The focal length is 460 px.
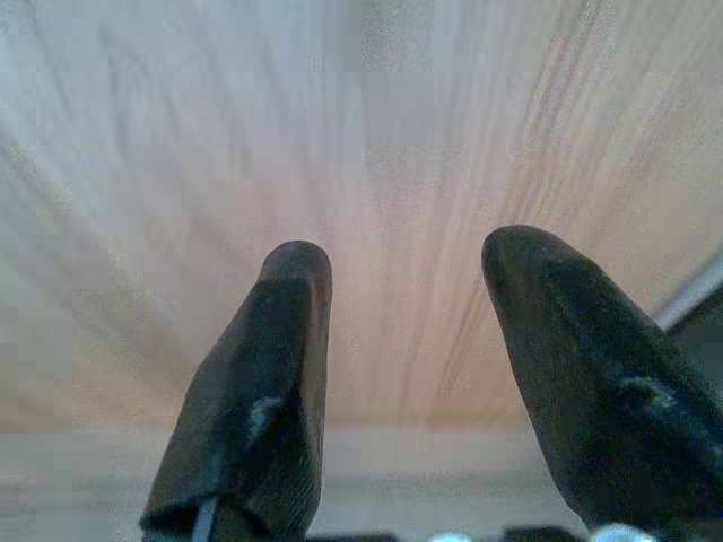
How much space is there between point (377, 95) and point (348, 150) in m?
0.027

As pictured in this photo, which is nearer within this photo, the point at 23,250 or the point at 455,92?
the point at 455,92

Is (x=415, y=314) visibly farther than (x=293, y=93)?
Yes

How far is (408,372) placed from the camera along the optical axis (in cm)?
34.3

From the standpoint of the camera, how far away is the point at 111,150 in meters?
0.171

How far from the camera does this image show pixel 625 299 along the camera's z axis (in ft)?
0.210

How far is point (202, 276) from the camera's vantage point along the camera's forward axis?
0.783 feet

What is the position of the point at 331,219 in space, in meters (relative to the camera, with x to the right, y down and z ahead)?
(-0.014, -0.020, 0.206)

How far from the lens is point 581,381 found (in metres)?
0.062

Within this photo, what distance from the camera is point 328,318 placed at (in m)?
0.084

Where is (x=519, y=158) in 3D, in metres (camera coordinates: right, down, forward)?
(0.062, -0.041, 0.179)

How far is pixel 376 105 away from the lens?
0.515 feet

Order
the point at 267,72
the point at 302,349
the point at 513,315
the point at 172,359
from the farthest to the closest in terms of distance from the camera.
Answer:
the point at 172,359
the point at 267,72
the point at 513,315
the point at 302,349

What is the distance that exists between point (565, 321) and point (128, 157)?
0.168 meters

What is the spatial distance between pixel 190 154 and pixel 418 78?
90 millimetres

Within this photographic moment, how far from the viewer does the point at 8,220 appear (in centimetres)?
20.4

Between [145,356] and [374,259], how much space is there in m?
0.187

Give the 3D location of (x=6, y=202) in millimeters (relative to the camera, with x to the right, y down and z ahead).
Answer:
(-154, -26, 194)

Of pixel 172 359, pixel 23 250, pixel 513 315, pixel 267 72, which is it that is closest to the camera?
pixel 513 315

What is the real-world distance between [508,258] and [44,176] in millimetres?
186

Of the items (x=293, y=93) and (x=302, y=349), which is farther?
(x=293, y=93)

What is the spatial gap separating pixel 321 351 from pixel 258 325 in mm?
13

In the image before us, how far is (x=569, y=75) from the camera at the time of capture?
148 millimetres
